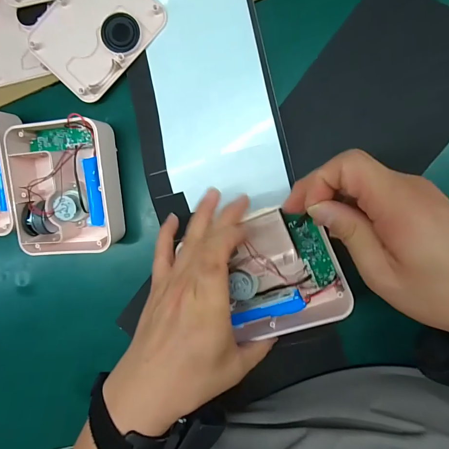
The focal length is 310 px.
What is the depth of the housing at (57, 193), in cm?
31.0
